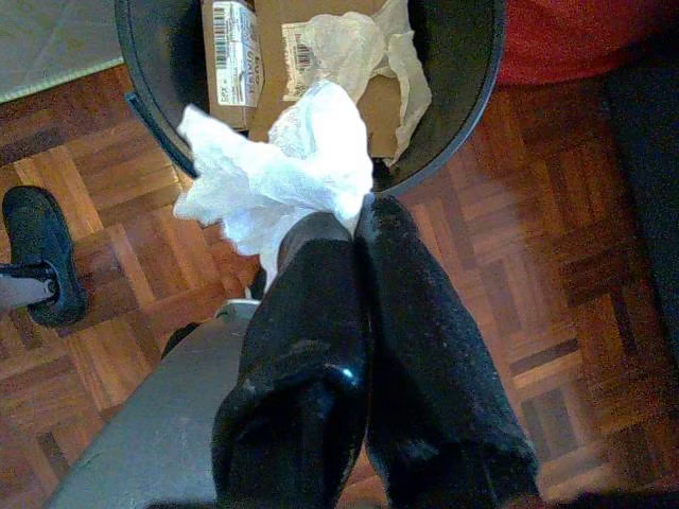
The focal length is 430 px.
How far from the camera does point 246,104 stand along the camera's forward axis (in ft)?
1.481

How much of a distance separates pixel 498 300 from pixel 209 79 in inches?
21.73

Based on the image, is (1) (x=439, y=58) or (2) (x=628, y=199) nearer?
(1) (x=439, y=58)

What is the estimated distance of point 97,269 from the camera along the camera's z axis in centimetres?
62.6

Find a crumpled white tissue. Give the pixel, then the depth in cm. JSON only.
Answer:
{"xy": [266, 175], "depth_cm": 9.0}

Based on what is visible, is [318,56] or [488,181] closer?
[318,56]

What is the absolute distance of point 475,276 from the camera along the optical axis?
704mm

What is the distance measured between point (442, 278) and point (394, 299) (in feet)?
0.035

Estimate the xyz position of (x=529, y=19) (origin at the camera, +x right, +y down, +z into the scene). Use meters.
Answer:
(0.200, -0.240, 0.441)

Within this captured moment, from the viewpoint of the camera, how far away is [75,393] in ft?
2.139

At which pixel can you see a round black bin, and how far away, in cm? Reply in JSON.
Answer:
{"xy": [472, 74], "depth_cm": 37.6}

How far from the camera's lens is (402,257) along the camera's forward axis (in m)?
0.068

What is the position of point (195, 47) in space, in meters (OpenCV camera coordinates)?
(-0.147, -0.210, 0.441)

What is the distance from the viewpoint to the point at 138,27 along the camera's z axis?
321 millimetres

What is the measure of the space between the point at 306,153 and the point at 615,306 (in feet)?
2.706

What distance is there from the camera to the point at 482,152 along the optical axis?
0.673 metres

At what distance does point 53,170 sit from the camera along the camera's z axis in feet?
1.959

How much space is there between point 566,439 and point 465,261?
38.9cm

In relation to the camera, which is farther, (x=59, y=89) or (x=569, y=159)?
(x=569, y=159)
